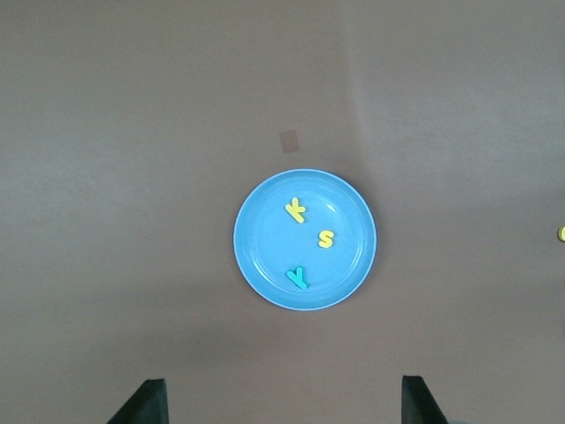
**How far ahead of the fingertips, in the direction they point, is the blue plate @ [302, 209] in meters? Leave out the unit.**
0.405

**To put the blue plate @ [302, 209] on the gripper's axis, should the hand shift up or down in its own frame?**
up

